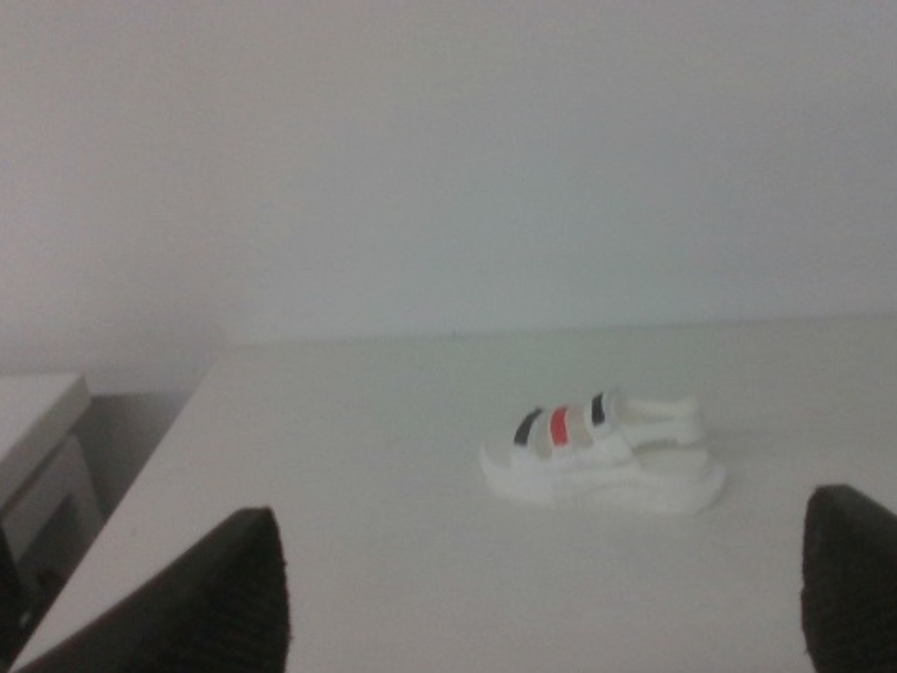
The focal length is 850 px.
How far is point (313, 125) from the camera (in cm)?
59.8
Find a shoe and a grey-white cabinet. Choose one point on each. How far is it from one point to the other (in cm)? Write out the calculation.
Shoe: at (600, 455), depth ≈ 44.2 cm
Grey-white cabinet: at (8, 470), depth ≈ 51.9 cm
Offset in the image plane ≈ 35.2 cm
Depth offset = 51.9 - 44.2 = 7.7 cm
Straight-line distance = √(offset in the image plane² + depth offset²) = √(35.2² + 7.7²) = 36.0 cm
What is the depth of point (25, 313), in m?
0.643
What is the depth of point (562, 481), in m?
0.451
